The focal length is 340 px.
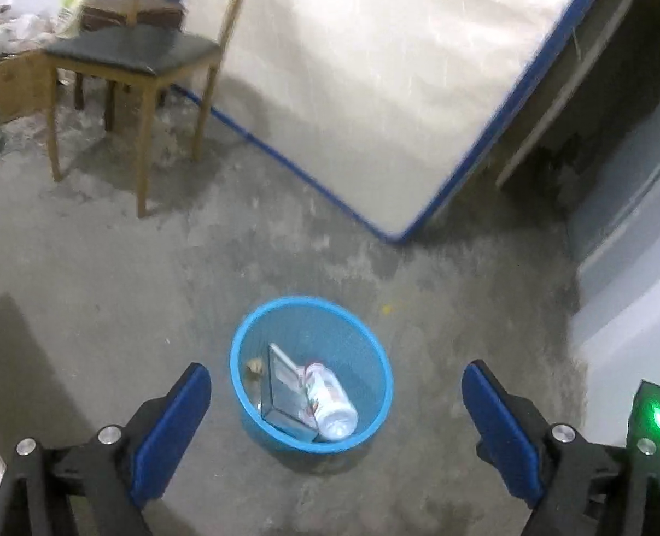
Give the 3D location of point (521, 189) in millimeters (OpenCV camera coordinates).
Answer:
(1560, -651, 2381)

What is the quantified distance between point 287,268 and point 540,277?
4.419 ft

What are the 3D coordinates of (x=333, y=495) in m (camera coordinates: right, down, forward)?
(0.004, 0.438, 0.540)

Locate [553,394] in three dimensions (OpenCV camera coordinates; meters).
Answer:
(0.815, 0.459, 0.968)

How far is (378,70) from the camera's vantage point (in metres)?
0.882

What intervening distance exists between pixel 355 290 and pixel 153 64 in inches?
29.75

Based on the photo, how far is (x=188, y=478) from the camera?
1.537 feet

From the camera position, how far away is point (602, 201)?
6.621ft

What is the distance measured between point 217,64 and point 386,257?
0.791 metres

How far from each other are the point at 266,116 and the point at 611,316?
5.645ft

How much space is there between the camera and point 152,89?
538 mm

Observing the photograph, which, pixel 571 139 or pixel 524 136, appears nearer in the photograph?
pixel 524 136

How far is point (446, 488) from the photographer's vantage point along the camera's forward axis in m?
0.619

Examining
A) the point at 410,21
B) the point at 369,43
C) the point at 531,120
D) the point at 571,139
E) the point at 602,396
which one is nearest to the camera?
the point at 410,21

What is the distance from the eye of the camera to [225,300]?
74.3 cm

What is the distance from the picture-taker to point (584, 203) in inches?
92.50

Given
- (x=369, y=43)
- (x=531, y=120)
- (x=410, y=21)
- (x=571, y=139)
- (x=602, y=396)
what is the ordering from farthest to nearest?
(x=571, y=139) → (x=531, y=120) → (x=602, y=396) → (x=369, y=43) → (x=410, y=21)

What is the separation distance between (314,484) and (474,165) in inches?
37.87

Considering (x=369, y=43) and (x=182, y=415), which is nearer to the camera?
(x=182, y=415)

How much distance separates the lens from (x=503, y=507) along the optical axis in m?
0.617

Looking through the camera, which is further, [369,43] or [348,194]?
[348,194]

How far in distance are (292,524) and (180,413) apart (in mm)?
574

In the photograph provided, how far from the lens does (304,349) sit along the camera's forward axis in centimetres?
63.6
